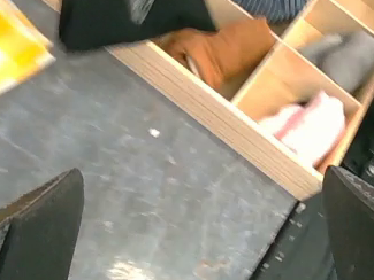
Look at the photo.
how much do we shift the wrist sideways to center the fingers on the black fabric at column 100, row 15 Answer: Left: 6.9cm.
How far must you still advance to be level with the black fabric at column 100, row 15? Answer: 16.4cm.
